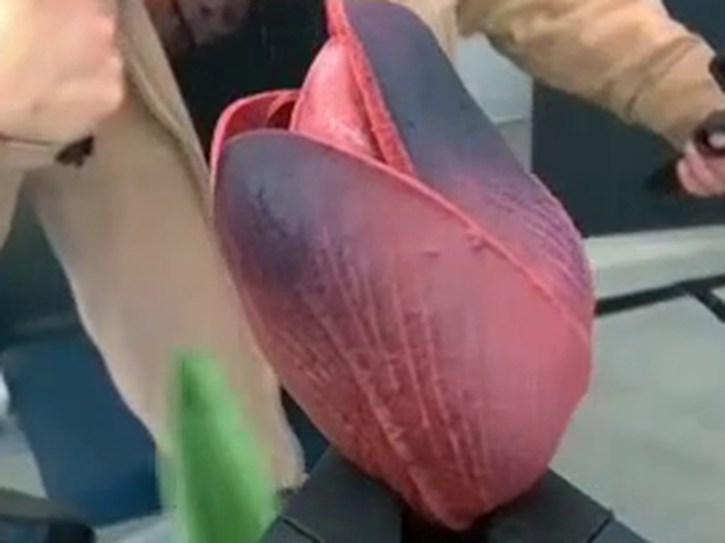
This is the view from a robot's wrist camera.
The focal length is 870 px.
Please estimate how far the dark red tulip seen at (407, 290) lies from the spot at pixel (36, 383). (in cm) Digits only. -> 134.7
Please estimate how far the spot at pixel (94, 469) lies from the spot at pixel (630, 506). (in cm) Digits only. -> 112.4
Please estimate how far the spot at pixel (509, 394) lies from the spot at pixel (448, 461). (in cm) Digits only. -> 0.9
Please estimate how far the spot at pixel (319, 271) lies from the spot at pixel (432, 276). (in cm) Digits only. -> 1.1
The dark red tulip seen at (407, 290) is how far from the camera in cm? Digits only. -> 8.3
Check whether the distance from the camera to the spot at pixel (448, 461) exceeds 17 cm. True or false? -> false
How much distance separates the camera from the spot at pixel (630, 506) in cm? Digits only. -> 179.5
